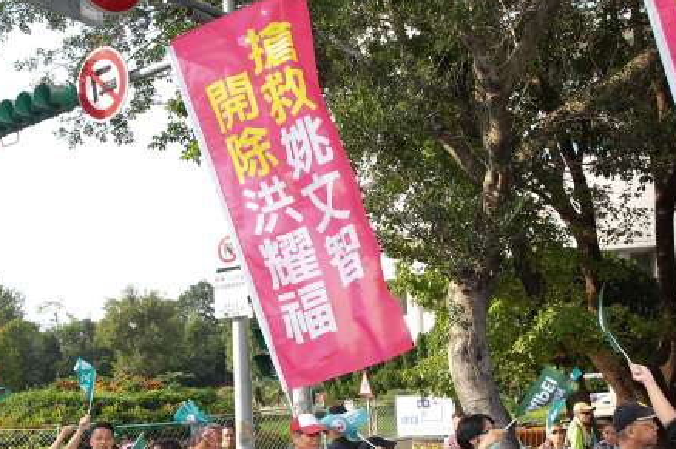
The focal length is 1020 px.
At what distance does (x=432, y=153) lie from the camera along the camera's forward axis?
11.4 metres

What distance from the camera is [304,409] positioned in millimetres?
8932

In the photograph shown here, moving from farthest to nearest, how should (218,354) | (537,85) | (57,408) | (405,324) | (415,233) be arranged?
(218,354), (57,408), (537,85), (415,233), (405,324)

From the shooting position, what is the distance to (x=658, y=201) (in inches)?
682

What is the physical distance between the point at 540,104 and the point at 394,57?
174 inches

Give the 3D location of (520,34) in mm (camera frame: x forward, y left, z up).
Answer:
(10295, -1850, 1914)

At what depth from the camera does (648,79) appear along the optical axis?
12517 millimetres

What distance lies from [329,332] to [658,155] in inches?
325

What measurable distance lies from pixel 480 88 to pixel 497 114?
19.9 inches

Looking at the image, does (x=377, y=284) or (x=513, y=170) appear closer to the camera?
(x=377, y=284)

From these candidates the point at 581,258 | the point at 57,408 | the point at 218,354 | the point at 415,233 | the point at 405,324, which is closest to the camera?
the point at 405,324

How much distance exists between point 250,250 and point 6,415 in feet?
73.2

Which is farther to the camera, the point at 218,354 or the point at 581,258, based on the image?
the point at 218,354

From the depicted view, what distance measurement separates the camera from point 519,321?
16206mm

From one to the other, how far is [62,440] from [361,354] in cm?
480

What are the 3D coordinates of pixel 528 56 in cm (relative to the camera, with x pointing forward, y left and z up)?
(994, -186, 164)

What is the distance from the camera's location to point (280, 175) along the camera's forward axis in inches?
241

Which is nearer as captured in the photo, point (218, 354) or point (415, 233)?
point (415, 233)

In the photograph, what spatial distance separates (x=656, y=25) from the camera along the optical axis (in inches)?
223

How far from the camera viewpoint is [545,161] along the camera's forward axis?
14.4m

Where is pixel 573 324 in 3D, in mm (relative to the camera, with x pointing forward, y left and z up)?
(15191, -3564, -1517)

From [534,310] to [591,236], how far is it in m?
1.66

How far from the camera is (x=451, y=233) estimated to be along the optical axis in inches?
390
